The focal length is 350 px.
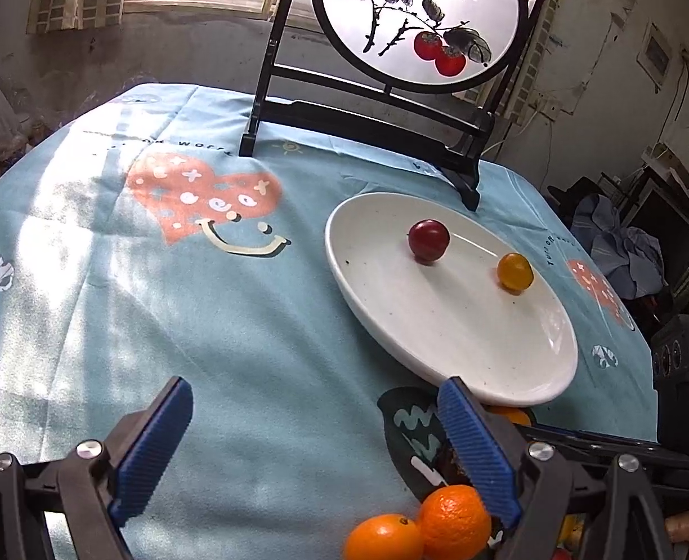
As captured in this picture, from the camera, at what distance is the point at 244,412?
176 mm

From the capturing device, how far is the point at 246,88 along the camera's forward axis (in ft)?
3.104

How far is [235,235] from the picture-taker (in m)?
0.275

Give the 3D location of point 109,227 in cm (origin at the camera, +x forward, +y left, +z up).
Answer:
(22.7, 18.5, 4.3)

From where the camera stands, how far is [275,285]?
0.251 m

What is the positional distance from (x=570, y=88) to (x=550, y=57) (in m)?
0.167

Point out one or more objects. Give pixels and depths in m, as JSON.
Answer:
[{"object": "black-framed painted screen", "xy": [420, 5], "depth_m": 0.355}, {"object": "red cherry tomato", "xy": [428, 240], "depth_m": 0.306}, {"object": "white plate", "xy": [455, 333], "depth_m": 0.276}]

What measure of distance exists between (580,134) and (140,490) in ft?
5.438

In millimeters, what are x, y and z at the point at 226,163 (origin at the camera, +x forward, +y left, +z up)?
(351, 129, 130)

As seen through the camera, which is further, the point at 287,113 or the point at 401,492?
the point at 287,113

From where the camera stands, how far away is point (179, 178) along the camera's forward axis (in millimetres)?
297

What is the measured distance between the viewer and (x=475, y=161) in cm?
50.8

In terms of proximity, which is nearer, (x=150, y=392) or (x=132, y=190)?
(x=150, y=392)

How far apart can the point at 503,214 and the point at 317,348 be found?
441 millimetres

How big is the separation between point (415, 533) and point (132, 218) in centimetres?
29.1

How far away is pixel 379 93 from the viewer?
0.439 m

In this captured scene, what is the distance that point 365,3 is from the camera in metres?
0.360

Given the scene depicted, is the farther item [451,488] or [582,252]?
[582,252]
